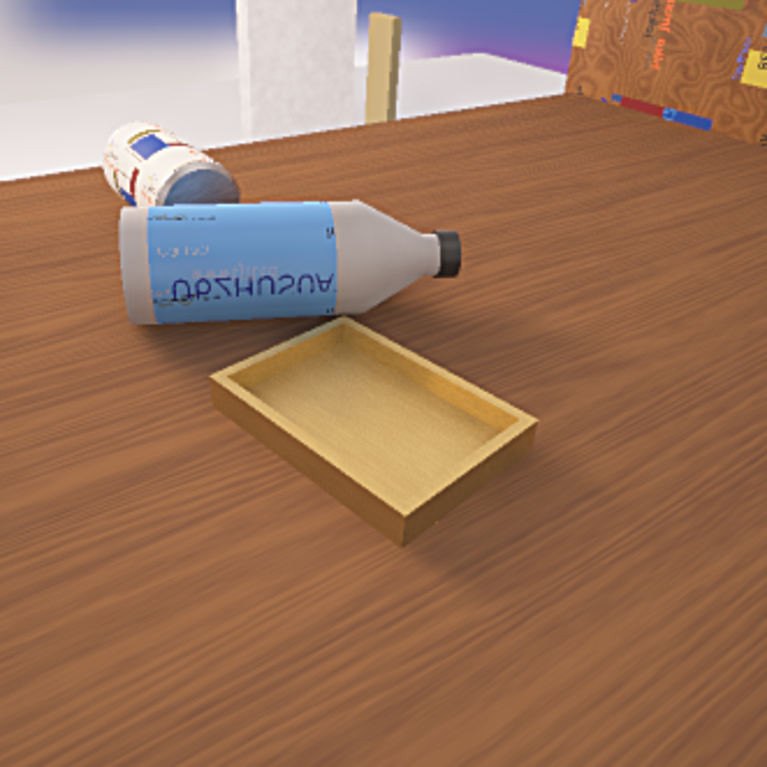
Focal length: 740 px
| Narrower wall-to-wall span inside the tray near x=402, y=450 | 83 millimeters |
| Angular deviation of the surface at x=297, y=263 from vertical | 23 degrees |
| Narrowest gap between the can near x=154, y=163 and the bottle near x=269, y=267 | 47 millimeters |
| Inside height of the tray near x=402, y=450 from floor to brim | 13 millimeters |
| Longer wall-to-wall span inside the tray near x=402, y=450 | 122 millimeters |
